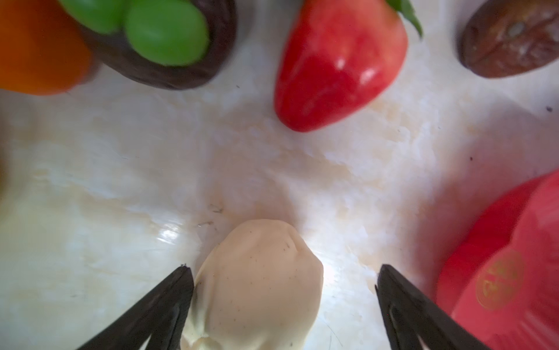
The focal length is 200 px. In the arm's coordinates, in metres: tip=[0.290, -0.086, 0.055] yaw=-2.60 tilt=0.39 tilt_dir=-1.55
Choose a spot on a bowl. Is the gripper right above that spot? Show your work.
Bowl: at (495, 242)
Spot straight below the gripper: (269, 235)
Error right in the image ~ 0.141 m
Error up in the image ~ 0.002 m
Image right, in the arm's axes = (cos(yaw), sin(yaw)) = (cos(-2.60), sin(-2.60)) = (-0.857, -0.516)
Image up, in the arm's axes = (-sin(yaw), cos(yaw)) = (0.516, -0.857)
Move = error right * image right + error up * image up = 0.141 * (-0.857, -0.516) + 0.002 * (0.516, -0.857) = (-0.120, -0.074) m
Target = tip + move = (0.290, -0.086) + (-0.120, -0.074) = (0.170, -0.160) m
Distance to move = sqrt((-0.120)**2 + (-0.074)**2) = 0.141 m
Lined up (within 0.02 m)? 0.141 >= 0.02, so no
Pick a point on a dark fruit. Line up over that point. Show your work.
Dark fruit: at (176, 77)
Spot straight below the gripper: (269, 235)
Error right in the image ~ -0.043 m
Error up in the image ~ 0.087 m
Image right, in the arm's axes = (cos(yaw), sin(yaw)) = (cos(-2.60), sin(-2.60)) = (-0.857, -0.516)
Image up, in the arm's axes = (-sin(yaw), cos(yaw)) = (0.516, -0.857)
Move = error right * image right + error up * image up = -0.043 * (-0.857, -0.516) + 0.087 * (0.516, -0.857) = (0.082, -0.052) m
Target = tip + move = (0.290, -0.086) + (0.082, -0.052) = (0.372, -0.138) m
Distance to move = sqrt(0.082**2 + (-0.052)**2) = 0.097 m
Lined up already (within 0.02 m)? 0.097 >= 0.02, so no
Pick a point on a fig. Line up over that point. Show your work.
Fig: at (511, 39)
Spot straight below the gripper: (269, 235)
Error right in the image ~ 0.141 m
Error up in the image ~ 0.118 m
Image right, in the arm's axes = (cos(yaw), sin(yaw)) = (cos(-2.60), sin(-2.60)) = (-0.857, -0.516)
Image up, in the arm's axes = (-sin(yaw), cos(yaw)) = (0.516, -0.857)
Move = error right * image right + error up * image up = 0.141 * (-0.857, -0.516) + 0.118 * (0.516, -0.857) = (-0.060, -0.174) m
Target = tip + move = (0.290, -0.086) + (-0.060, -0.174) = (0.230, -0.260) m
Distance to move = sqrt((-0.060)**2 + (-0.174)**2) = 0.184 m
Lined up already (within 0.02 m)? 0.184 >= 0.02, so no
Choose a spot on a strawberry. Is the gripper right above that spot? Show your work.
Strawberry: at (339, 60)
Spot straight below the gripper: (269, 235)
Error right in the image ~ 0.026 m
Error up in the image ~ 0.095 m
Image right, in the arm's axes = (cos(yaw), sin(yaw)) = (cos(-2.60), sin(-2.60)) = (-0.857, -0.516)
Image up, in the arm's axes = (-sin(yaw), cos(yaw)) = (0.516, -0.857)
Move = error right * image right + error up * image up = 0.026 * (-0.857, -0.516) + 0.095 * (0.516, -0.857) = (0.027, -0.095) m
Target = tip + move = (0.290, -0.086) + (0.027, -0.095) = (0.317, -0.181) m
Distance to move = sqrt(0.027**2 + (-0.095)**2) = 0.099 m
Lined up (within 0.02 m)? 0.099 >= 0.02, so no
